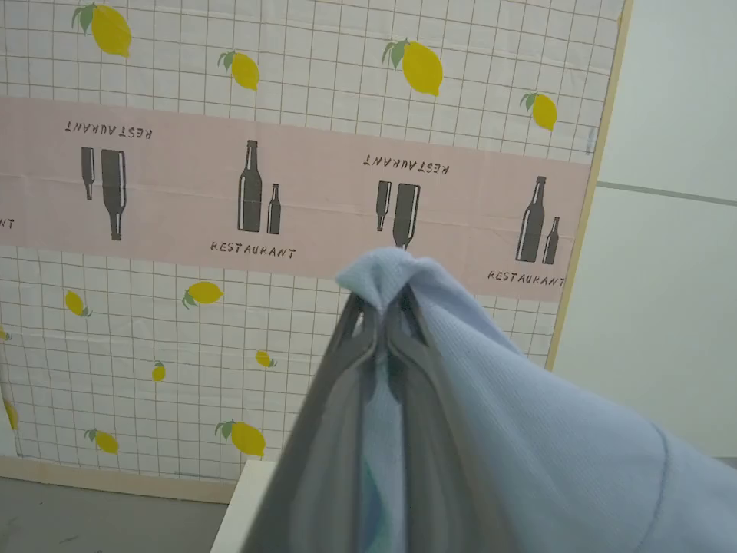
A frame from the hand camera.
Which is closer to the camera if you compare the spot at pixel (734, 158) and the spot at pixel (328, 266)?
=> spot at pixel (328, 266)
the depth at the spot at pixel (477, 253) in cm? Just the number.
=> 81.4
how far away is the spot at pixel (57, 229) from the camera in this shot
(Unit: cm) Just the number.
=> 75.7
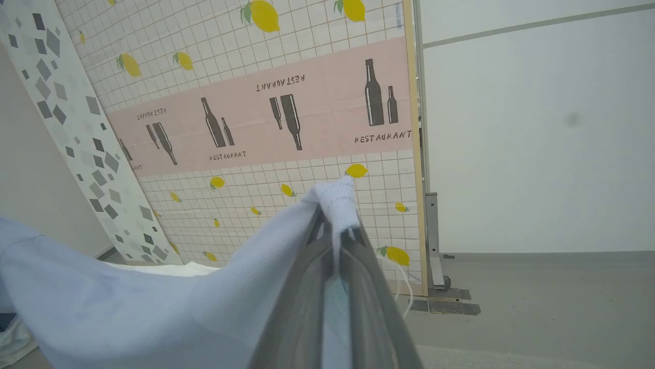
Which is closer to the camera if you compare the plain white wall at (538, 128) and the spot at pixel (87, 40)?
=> plain white wall at (538, 128)
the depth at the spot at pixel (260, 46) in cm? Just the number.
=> 77.5
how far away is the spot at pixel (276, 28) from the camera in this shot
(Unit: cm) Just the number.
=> 74.2
